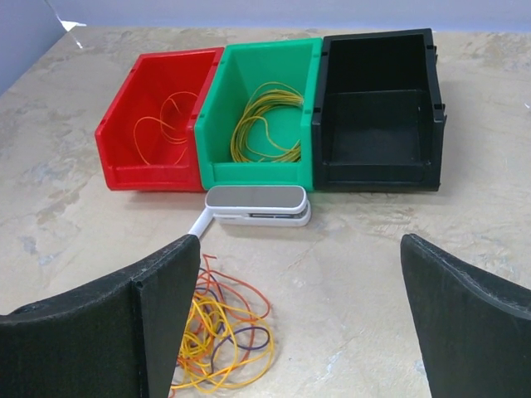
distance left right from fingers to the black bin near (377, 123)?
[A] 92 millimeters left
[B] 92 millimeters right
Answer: B
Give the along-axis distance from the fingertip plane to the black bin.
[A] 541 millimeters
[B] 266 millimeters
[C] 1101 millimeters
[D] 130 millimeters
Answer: B
